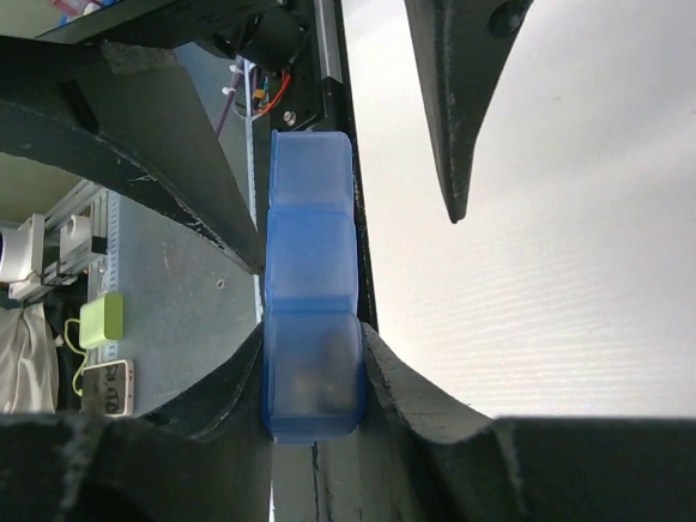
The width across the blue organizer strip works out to two centimetres.
